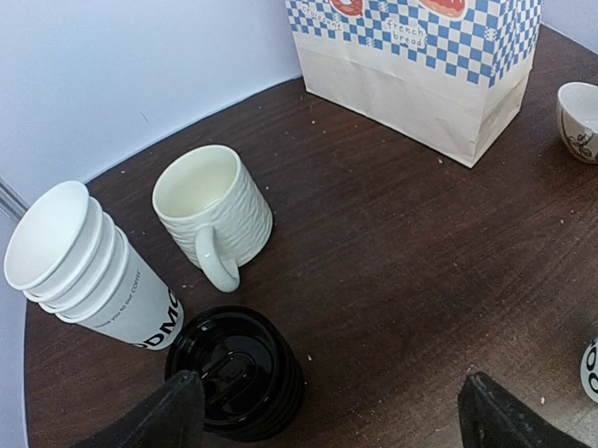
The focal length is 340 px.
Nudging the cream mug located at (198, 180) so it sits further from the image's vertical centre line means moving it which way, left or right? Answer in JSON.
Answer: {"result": "left"}
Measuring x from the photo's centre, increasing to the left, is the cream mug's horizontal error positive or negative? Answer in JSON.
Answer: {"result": "positive"}
